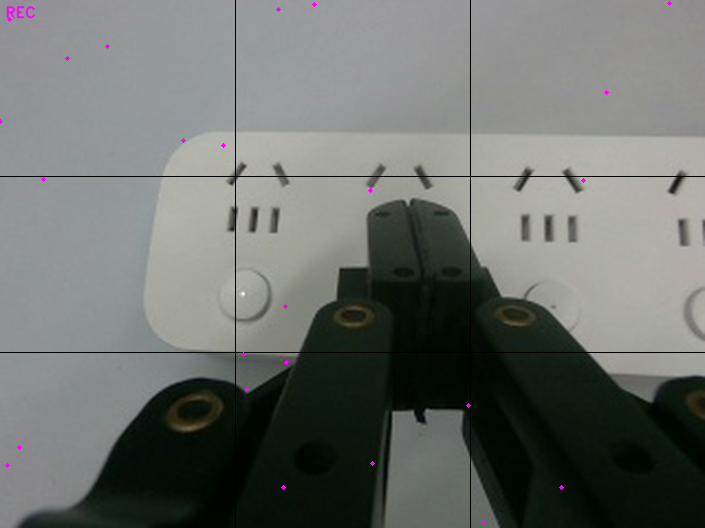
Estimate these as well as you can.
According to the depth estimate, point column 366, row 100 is 181 millimetres from the camera.
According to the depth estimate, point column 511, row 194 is 134 millimetres from the camera.
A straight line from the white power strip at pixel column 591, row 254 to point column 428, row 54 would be 102 millimetres long.
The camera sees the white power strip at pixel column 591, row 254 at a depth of 128 millimetres.
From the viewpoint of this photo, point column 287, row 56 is 190 millimetres away.
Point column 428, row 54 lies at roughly 182 millimetres from the camera.
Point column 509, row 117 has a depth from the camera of 172 millimetres.
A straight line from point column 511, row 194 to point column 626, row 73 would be 82 millimetres long.
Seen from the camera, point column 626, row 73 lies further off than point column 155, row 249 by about 24 millimetres.
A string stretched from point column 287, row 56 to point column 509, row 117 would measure 90 millimetres.
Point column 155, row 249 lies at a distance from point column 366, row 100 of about 94 millimetres.
